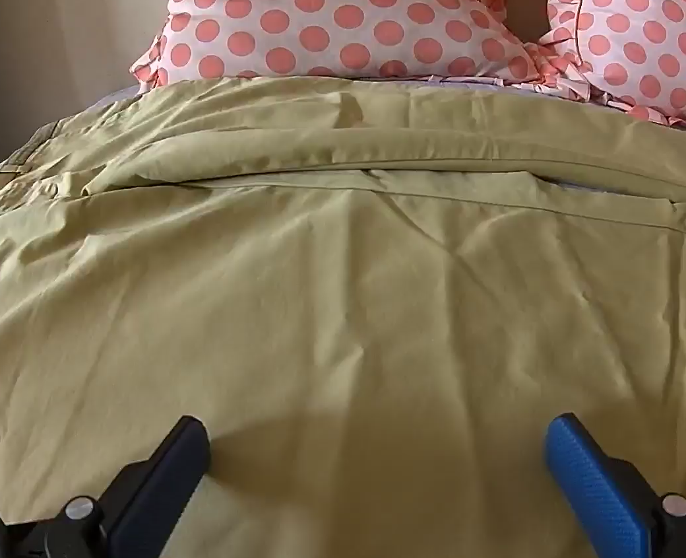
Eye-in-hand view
From where the camera stands, is pixel (x=404, y=45) or pixel (x=544, y=448) closer?
pixel (x=544, y=448)
distance from camera to pixel (x=314, y=380)?
12.6 centimetres
Camera-to-pixel (x=534, y=248) range?
16.8 centimetres
